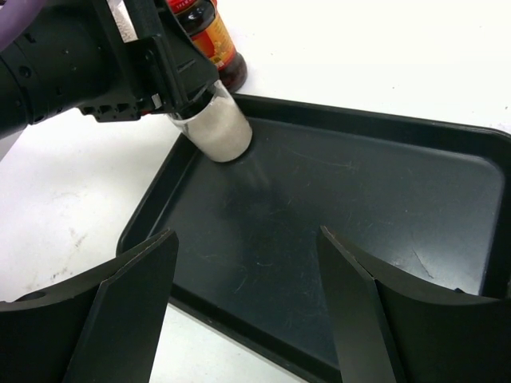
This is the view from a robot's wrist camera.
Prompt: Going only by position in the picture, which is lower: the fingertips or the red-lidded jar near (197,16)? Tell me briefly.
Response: The fingertips are lower in the picture.

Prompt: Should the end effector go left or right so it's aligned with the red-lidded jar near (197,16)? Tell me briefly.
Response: left

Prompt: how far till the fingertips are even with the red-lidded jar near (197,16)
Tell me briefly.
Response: Looks like 26.6 cm.

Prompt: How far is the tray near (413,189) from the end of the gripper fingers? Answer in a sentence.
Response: I estimate 19.9 cm.

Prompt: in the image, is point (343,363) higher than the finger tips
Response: No.

